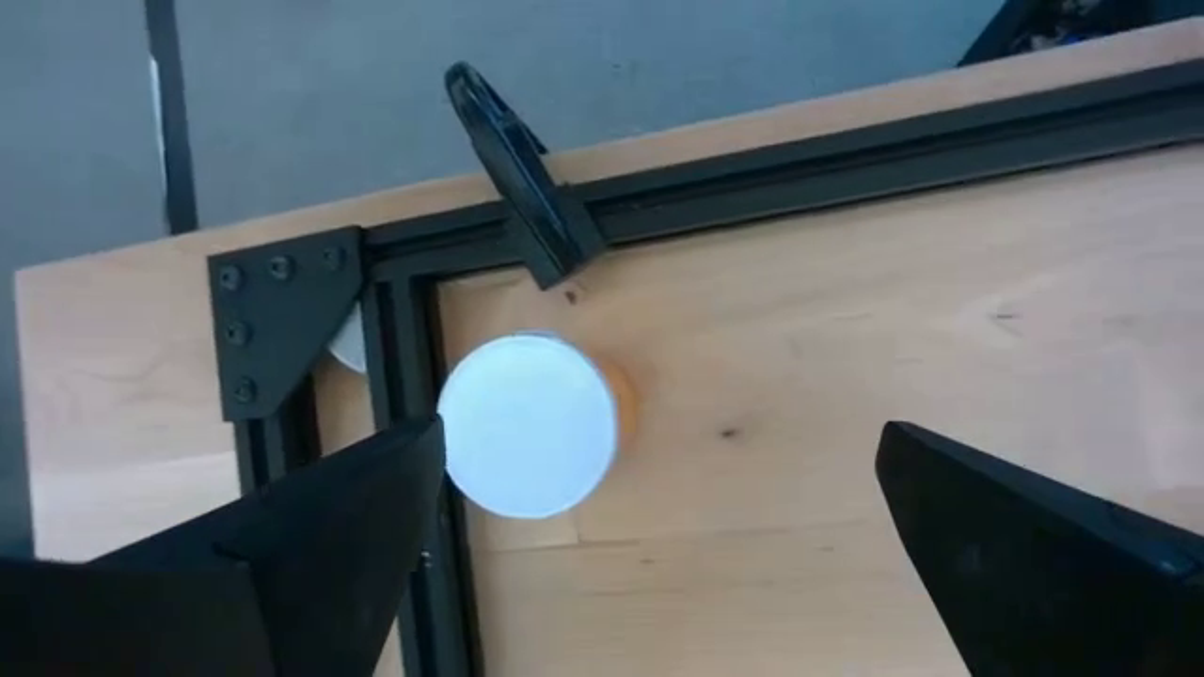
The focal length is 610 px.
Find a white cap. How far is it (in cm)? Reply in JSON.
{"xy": [529, 407], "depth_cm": 15.0}
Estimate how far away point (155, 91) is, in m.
1.272
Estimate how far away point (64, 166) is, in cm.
132.2
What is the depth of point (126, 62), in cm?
129.1
